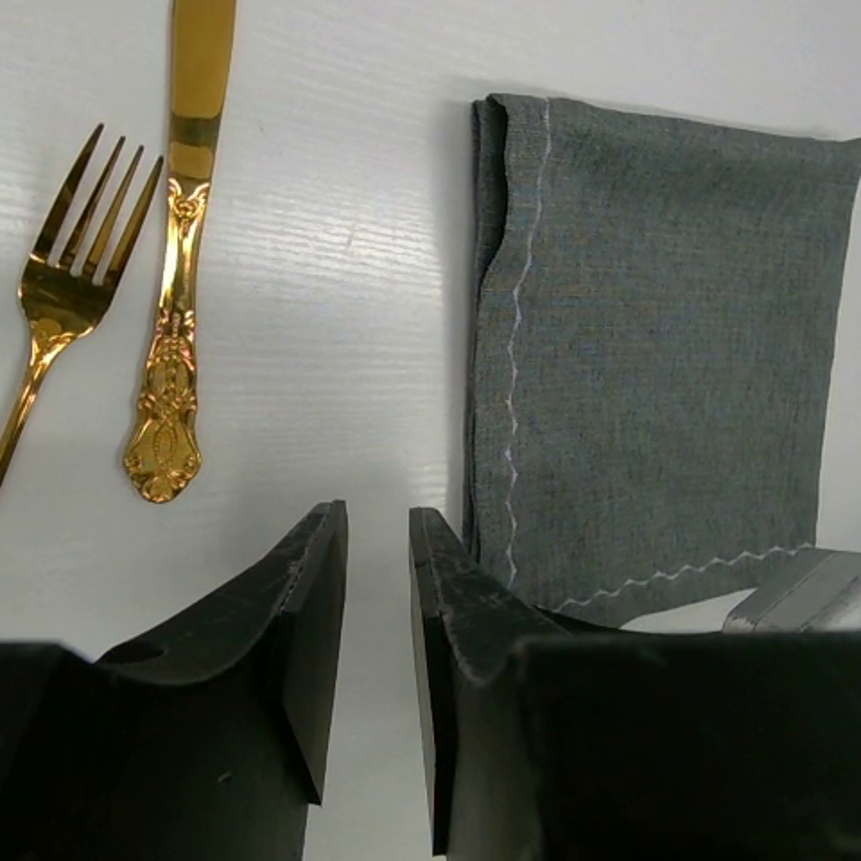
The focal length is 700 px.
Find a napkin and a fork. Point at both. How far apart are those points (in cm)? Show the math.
Napkin: pixel (668, 359), depth ≈ 35.3 cm
Fork: pixel (49, 323), depth ≈ 22.2 cm
Gap across the image ≈ 24.6 cm
Depth gap = 35.3 - 22.2 = 13.1 cm
Straight-line distance = √(gap across the image² + depth gap²) = √(24.6² + 13.1²) = 27.9 cm
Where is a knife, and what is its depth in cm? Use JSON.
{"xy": [183, 232], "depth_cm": 23.5}
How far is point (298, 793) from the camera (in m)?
0.11
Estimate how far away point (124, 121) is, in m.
0.22
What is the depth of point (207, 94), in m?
0.23
